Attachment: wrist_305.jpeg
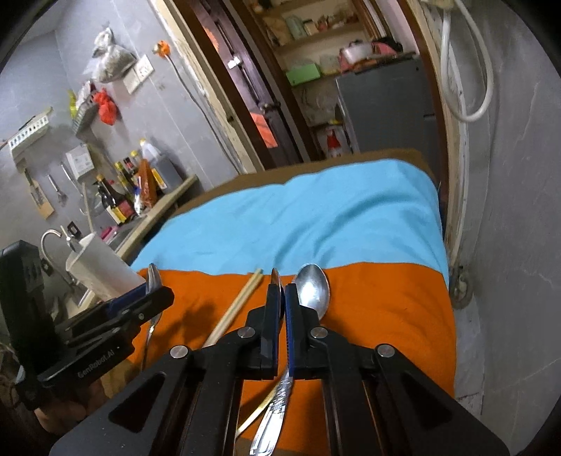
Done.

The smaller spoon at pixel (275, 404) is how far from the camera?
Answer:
11.4 centimetres
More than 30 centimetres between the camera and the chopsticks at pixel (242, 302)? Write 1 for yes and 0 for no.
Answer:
0
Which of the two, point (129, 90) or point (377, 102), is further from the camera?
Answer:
point (377, 102)
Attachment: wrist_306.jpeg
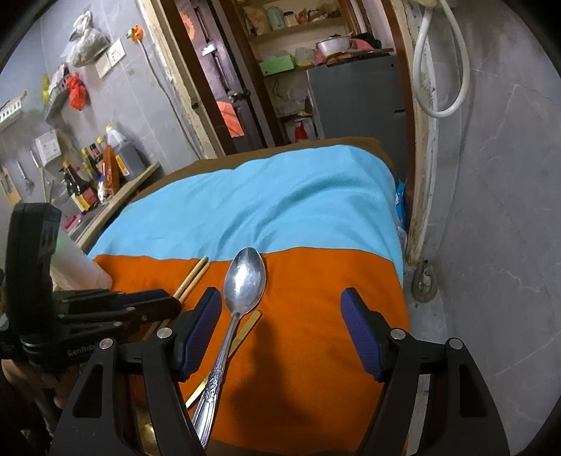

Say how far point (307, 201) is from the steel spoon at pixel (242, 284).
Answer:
10.2 centimetres
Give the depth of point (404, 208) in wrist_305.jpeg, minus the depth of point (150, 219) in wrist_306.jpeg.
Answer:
-9.6 centimetres
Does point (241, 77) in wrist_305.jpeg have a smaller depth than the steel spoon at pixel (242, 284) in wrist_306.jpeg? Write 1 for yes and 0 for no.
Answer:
0
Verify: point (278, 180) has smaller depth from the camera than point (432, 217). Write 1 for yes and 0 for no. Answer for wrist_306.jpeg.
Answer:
1
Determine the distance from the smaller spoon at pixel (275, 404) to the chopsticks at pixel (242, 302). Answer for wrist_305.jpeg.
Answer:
10.4 centimetres
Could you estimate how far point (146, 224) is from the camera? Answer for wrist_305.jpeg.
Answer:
59.5 centimetres
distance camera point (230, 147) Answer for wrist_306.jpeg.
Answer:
76.2 centimetres
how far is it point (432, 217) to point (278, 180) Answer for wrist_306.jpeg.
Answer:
72.3 centimetres
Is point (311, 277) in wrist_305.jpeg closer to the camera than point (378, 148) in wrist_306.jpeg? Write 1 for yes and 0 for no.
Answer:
1
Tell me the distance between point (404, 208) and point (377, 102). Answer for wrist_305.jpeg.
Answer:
80.6 centimetres
